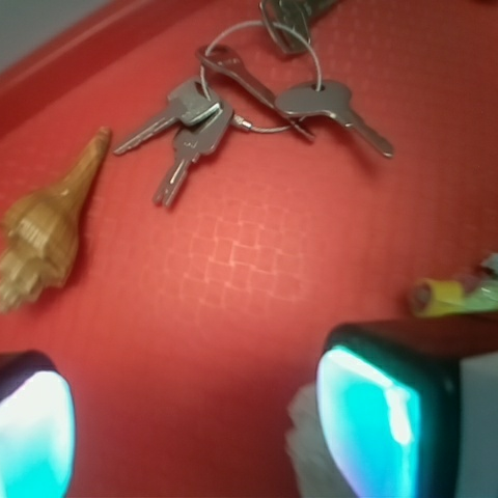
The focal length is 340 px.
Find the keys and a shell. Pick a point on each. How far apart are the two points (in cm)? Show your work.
Keys: at (241, 73), depth ~ 14.2 cm
Shell: at (45, 233), depth ~ 11.9 cm
Offset in the image plane ~ 10.0 cm
Depth offset = 14.2 - 11.9 = 2.3 cm
Straight-line distance = sqrt(offset in the image plane**2 + depth offset**2) = sqrt(10.0**2 + 2.3**2) = 10.3 cm
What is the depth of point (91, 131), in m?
0.152
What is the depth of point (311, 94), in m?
0.136
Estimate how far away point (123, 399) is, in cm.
12.9
